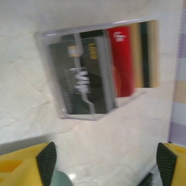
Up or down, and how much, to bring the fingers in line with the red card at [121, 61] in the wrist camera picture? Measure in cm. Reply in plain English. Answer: The red card at [121, 61] is 2.6 centimeters up.
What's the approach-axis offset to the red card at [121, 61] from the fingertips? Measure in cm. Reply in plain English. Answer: The red card at [121, 61] is 11.3 centimeters ahead.
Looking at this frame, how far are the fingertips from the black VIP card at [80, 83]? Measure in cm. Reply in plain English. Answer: 9.4 centimeters, roughly.
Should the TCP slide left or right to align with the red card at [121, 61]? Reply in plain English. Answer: Easy: right.
